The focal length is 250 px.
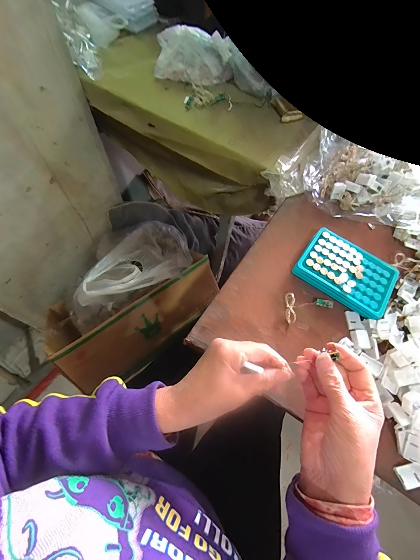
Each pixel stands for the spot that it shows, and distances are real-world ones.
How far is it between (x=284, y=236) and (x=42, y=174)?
1.749 ft

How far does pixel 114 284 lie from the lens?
0.47 m

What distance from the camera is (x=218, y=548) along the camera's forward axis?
232 millimetres

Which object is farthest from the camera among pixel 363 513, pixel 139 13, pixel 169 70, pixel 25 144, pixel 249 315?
pixel 139 13

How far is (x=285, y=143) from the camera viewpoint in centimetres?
46.3

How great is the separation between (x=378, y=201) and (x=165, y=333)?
53.3 centimetres

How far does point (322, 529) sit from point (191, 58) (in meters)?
0.76

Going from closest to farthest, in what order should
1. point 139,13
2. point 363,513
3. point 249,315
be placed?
point 363,513
point 249,315
point 139,13

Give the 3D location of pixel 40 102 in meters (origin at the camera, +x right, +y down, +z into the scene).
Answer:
(-0.321, -0.336, 0.467)

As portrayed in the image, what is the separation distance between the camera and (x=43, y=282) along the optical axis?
697mm

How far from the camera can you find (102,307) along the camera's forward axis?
2.136 feet

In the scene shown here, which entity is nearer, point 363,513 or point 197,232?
point 363,513

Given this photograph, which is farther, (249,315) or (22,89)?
(22,89)

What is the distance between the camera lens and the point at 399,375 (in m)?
0.29

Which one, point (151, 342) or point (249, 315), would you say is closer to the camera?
point (249, 315)

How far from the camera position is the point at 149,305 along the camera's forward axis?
60.1 cm

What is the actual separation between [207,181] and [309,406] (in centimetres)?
45.6

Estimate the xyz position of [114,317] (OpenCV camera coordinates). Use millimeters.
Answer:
(-218, 85, 562)

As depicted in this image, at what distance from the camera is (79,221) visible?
27.20 inches

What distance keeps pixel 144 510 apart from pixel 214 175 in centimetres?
52.2

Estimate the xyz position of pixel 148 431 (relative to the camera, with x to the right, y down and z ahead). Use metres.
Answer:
(-0.058, 0.143, 0.232)

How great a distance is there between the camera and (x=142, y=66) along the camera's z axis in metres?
0.54

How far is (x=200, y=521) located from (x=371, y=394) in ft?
0.70
